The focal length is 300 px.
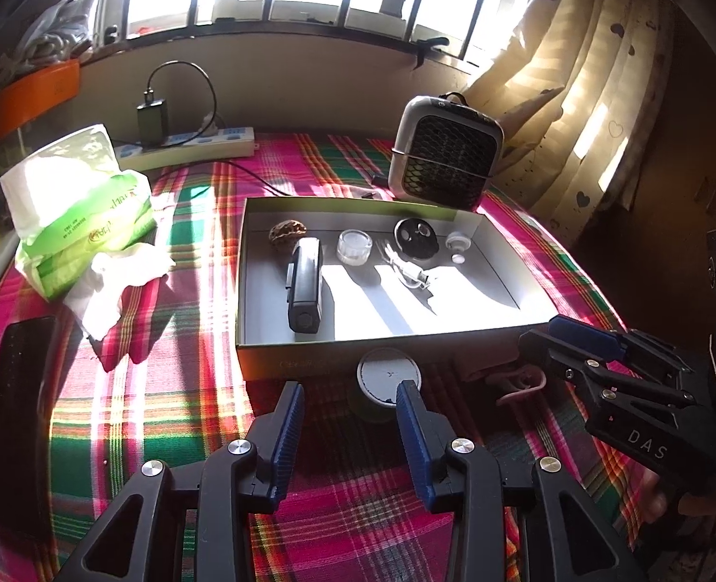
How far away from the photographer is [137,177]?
21.0 cm

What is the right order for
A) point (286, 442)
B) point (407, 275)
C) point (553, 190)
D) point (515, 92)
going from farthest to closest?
point (553, 190) → point (515, 92) → point (407, 275) → point (286, 442)

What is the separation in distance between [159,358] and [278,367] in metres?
0.08

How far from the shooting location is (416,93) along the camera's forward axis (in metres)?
0.53

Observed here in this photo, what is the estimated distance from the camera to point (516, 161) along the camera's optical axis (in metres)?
0.56

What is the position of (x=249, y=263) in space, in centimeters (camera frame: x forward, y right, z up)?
(21.9, -8.3, 2.2)

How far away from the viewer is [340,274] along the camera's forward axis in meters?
0.23

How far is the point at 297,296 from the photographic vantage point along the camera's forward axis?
17.3cm

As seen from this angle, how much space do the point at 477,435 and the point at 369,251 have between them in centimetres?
15.9

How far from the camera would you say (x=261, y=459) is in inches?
2.78

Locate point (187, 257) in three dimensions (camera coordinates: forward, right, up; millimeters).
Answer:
(213, -137, 29)

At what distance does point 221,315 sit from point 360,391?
107 millimetres

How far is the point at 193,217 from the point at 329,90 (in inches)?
15.92

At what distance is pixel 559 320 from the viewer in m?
0.17

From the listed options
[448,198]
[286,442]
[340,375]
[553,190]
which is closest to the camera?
[286,442]

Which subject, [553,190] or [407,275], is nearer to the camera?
[407,275]

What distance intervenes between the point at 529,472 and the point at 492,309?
0.19 metres

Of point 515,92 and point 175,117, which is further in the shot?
point 515,92

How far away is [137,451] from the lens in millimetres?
110

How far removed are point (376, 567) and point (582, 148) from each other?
0.93m

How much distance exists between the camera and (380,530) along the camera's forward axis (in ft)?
0.37

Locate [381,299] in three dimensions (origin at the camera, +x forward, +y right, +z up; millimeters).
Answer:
(222, 17, -6)

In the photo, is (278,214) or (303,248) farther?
(278,214)
